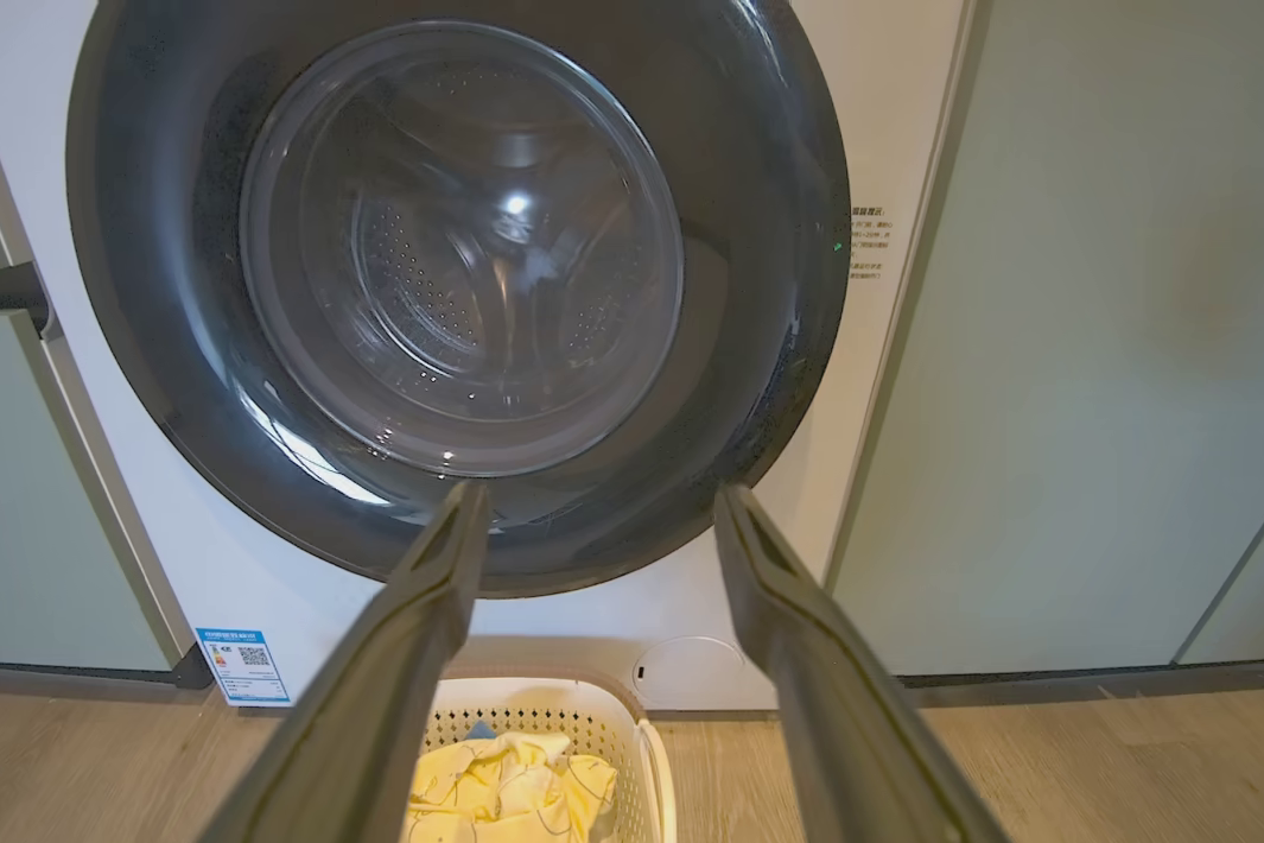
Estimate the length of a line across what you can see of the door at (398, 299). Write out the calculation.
Real size ≈ 47.9 cm
Endpoints: (89, 299), (844, 299)
Apparent size = 844 - 89 = 755 px
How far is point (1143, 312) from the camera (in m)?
0.403
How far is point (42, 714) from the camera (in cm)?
63.6
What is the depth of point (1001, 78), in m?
0.330
